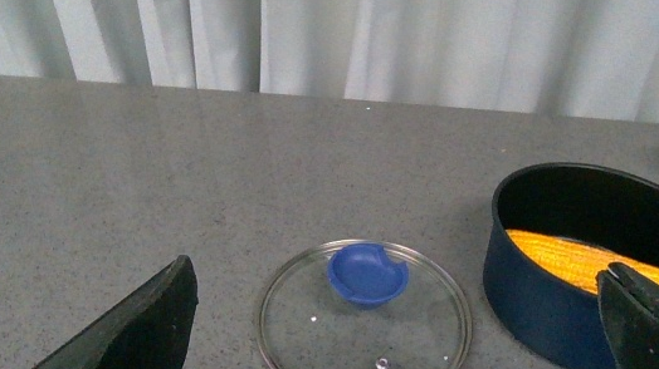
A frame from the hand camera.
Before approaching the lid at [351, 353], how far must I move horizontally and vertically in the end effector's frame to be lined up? Move 0.5 cm left and 23.4 cm down.
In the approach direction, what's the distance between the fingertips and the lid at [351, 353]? Still 17.8 cm.
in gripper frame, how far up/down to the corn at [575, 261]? Move the gripper 20.0 cm down.
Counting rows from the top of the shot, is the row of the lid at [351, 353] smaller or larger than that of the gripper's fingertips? The row number is larger for the lid at [351, 353].
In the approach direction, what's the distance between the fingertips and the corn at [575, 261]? Still 24.1 cm.
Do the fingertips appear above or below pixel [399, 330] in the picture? The fingertips appear above pixel [399, 330] in the picture.
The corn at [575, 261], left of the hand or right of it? Confirmed: right.
